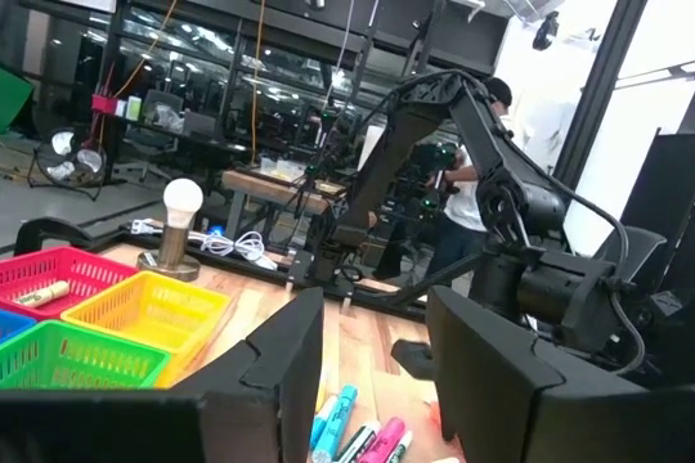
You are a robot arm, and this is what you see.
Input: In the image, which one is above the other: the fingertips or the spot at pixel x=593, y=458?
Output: the fingertips
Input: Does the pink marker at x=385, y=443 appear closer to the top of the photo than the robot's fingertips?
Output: no
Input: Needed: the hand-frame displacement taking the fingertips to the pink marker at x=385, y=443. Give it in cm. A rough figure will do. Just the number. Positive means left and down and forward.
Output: (-3, 26, 20)
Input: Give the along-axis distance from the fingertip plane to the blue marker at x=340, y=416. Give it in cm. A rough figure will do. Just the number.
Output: 23
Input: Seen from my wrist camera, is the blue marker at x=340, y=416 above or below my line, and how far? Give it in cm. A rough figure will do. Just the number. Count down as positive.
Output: 25
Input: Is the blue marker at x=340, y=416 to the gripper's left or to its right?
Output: left
